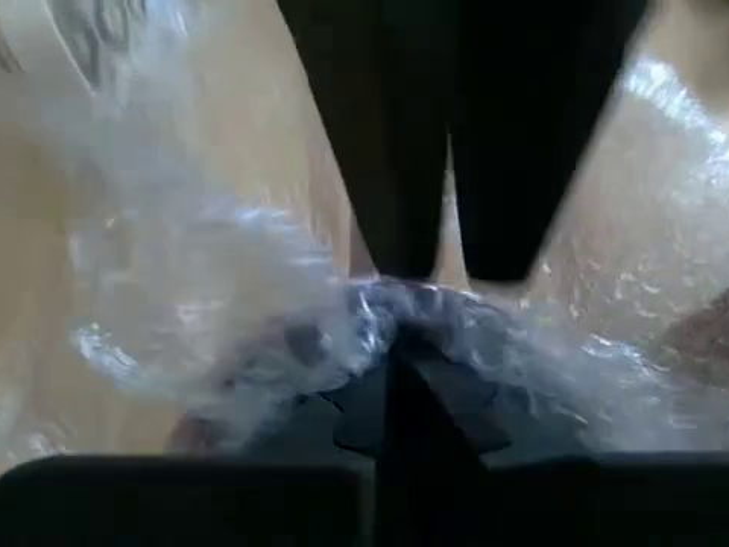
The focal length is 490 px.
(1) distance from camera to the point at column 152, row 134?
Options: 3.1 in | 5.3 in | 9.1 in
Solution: 9.1 in
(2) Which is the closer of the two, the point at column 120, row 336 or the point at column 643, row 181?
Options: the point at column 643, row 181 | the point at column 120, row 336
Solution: the point at column 120, row 336
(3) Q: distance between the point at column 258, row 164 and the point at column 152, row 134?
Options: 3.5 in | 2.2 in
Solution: 2.2 in
